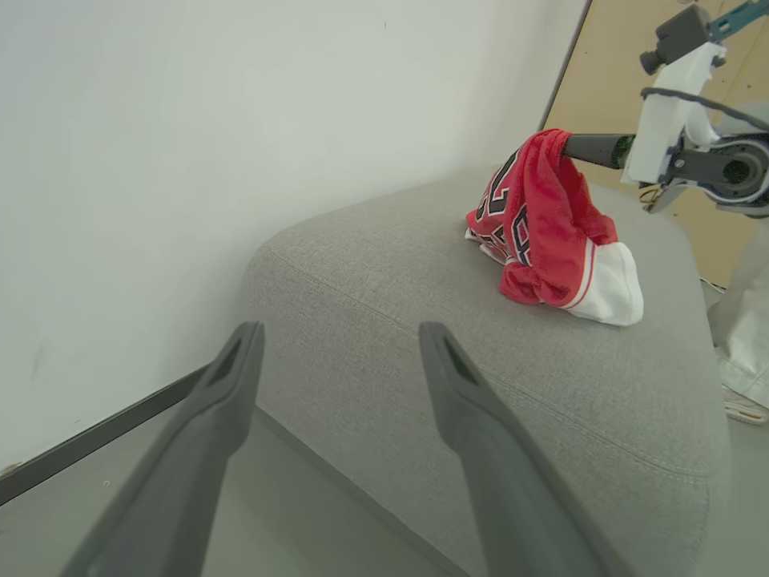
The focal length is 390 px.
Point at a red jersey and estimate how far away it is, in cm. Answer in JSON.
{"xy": [542, 225], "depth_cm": 34.9}
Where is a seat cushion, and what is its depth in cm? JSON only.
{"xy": [393, 269], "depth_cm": 43.0}
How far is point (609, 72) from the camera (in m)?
1.230
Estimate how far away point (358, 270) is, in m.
0.431
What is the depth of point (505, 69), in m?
1.053
